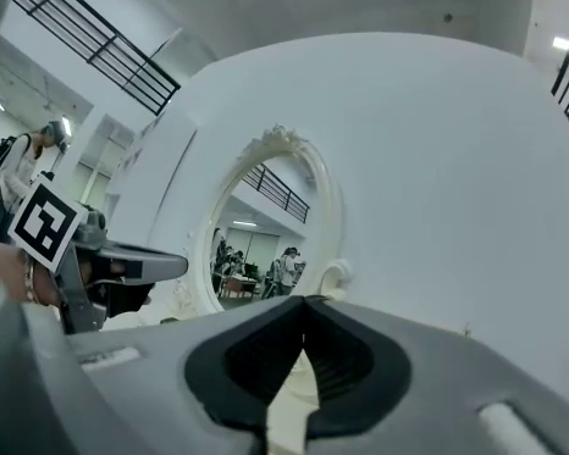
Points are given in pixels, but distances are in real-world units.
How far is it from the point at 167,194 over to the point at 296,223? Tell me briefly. Close to 87.3 centimeters.
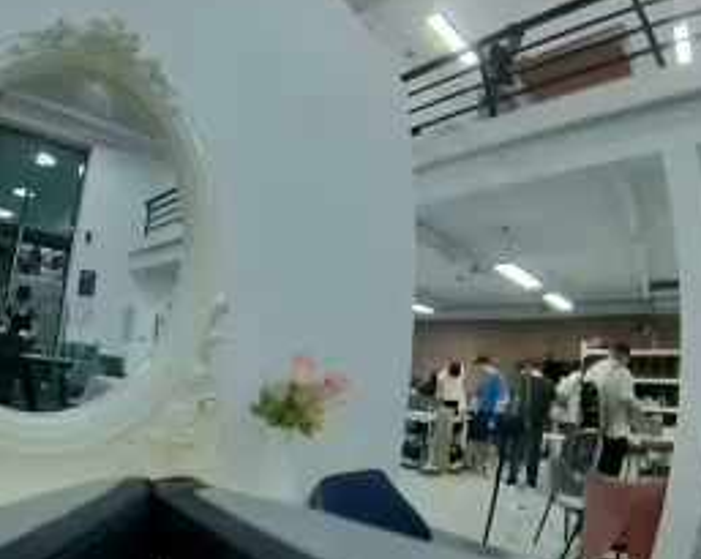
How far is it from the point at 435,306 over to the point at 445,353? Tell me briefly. Close to 79.9 centimeters.
